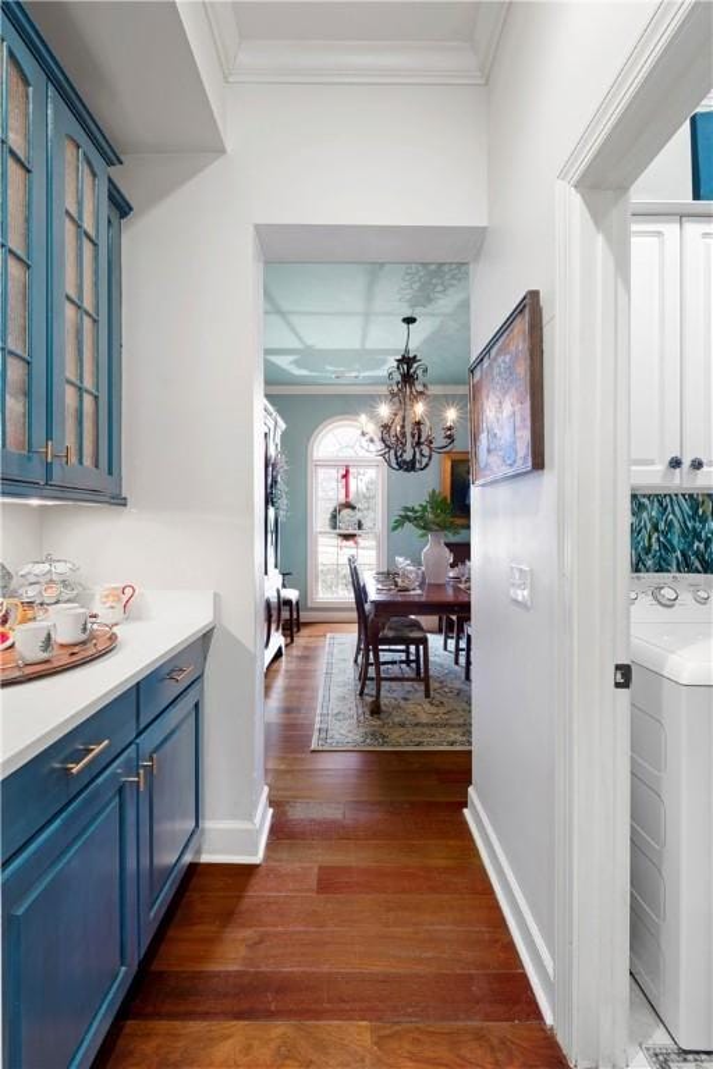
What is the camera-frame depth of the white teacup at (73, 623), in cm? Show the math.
Opposite edges: (70, 605), (70, 645)
Real size across the view ≈ 11.1 cm
Apparent size = 645 − 605 = 40 px
Focal length ≈ 520 px
Depth = focal length × real size / apparent size = 520 × 11.1 / 40 = 144.3 cm
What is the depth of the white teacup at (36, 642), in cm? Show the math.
Opposite edges: (33, 621), (33, 664)
Real size across the view ≈ 10.3 cm
Apparent size = 664 − 621 = 43 px
Depth = focal length × real size / apparent size = 520 × 10.3 / 43 = 124.6 cm
